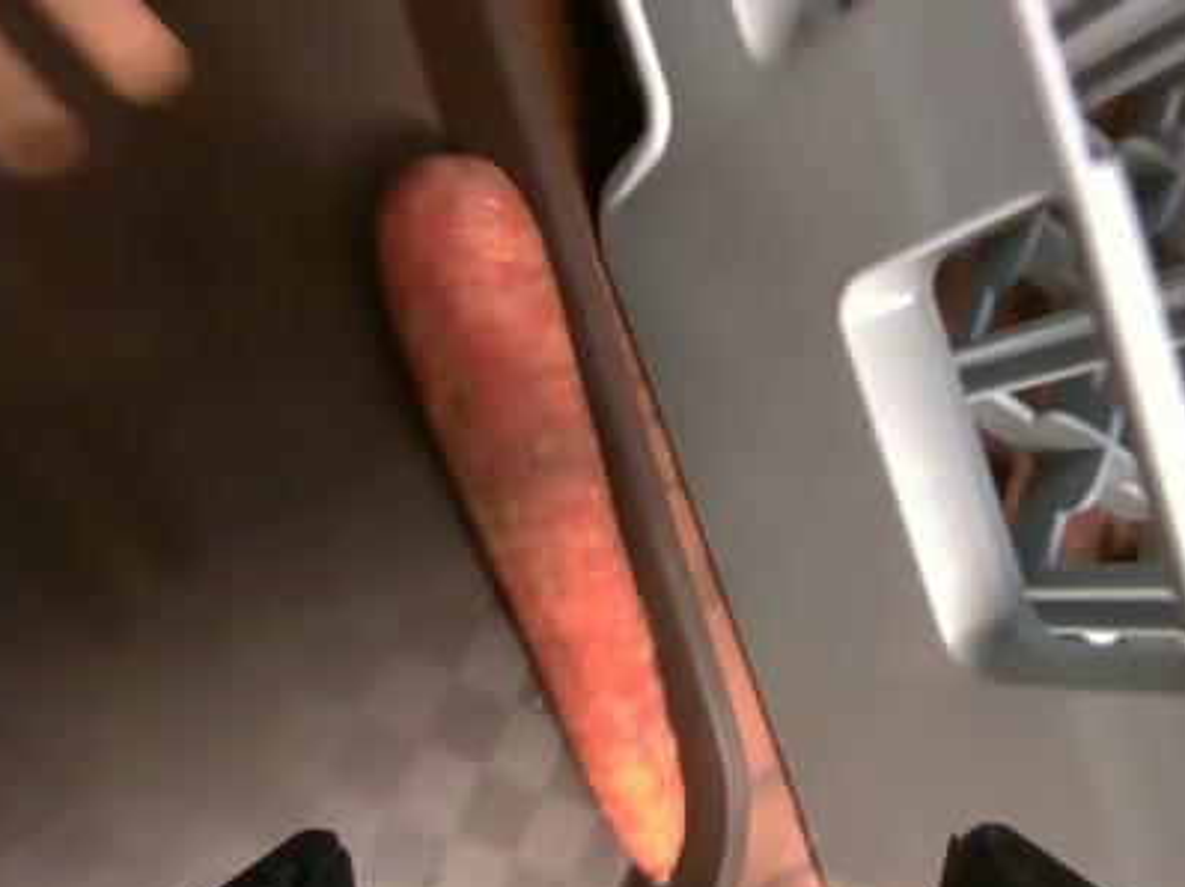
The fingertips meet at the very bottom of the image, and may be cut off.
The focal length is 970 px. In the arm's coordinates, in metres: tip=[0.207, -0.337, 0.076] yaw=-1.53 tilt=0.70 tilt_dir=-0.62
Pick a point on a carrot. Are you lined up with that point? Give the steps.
Carrot: at (468, 281)
Where the gripper would land if it went straight down: (421, 764)
Error right in the image ≈ -0.001 m
Error up in the image ≈ 0.078 m
Image right, in the arm's axes = (cos(yaw), sin(yaw)) = (cos(-1.53), sin(-1.53)) = (0.041, -0.999)
Image up, in the arm's axes = (-sin(yaw), cos(yaw)) = (0.999, 0.041)
Move = error right * image right + error up * image up = -0.001 * (0.041, -0.999) + 0.078 * (0.999, 0.041) = (0.078, 0.004) m
New position = tip + move = (0.207, -0.337) + (0.078, 0.004) = (0.285, -0.333) m
Distance to move = sqrt(0.078^2 + 0.004^2) = 0.078 m
Lined up (within 0.02 m)? 0.078 >= 0.02, so no
